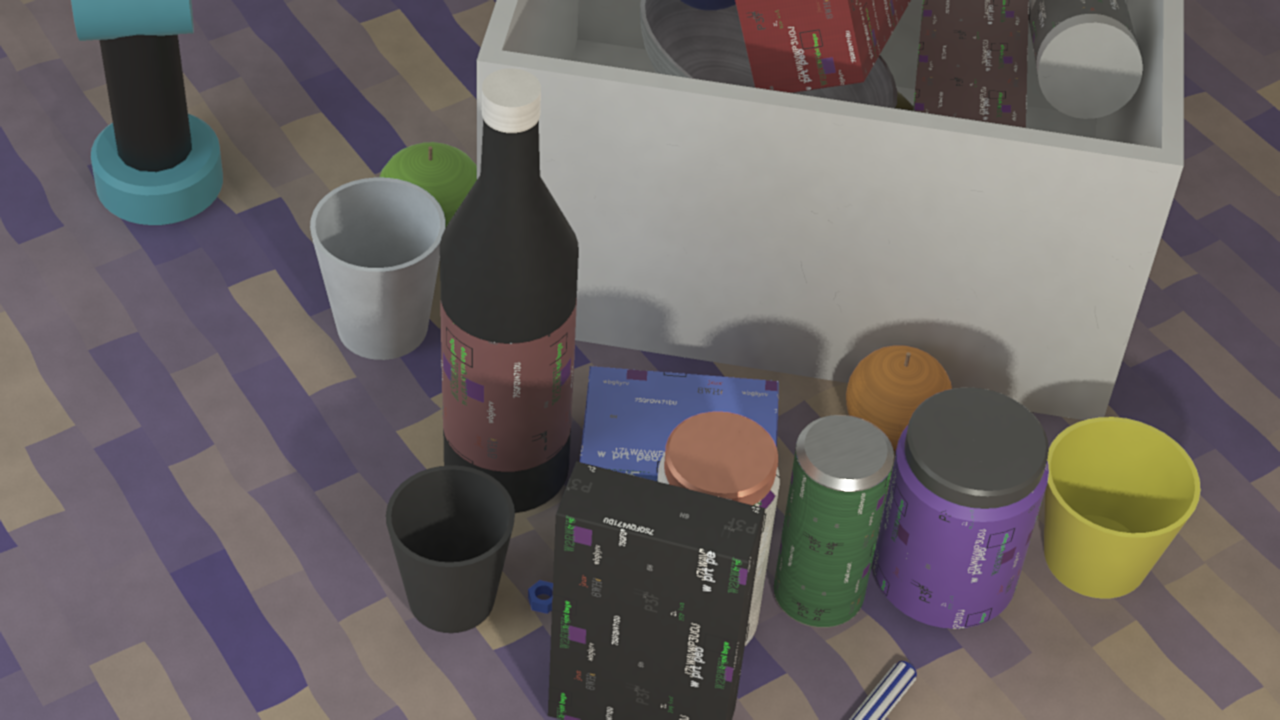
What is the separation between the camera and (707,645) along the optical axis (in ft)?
3.790

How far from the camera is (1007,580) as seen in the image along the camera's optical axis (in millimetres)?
1275

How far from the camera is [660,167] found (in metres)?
1.314

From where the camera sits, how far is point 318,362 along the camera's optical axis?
141.1 cm

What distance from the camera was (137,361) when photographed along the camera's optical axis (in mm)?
1404

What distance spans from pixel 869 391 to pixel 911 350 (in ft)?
0.129

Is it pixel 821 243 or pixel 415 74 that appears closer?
pixel 821 243

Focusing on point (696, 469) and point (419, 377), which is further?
point (419, 377)

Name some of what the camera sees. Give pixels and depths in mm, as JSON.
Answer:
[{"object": "bottle", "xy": [509, 308], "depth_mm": 1207}, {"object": "nut", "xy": [540, 590], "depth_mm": 1297}]

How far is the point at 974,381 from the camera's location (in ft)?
4.603

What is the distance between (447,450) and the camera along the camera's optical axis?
133.0cm

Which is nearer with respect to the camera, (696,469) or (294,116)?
(696,469)

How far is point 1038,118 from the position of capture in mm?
1597

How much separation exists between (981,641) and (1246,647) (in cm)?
15.5

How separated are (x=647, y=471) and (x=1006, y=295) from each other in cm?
24.1

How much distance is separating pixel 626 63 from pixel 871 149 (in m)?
0.377

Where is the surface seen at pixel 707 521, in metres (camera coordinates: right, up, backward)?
(0.033, -0.080, -1.112)

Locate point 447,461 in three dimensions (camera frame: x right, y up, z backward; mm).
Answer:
(-114, -60, -1338)
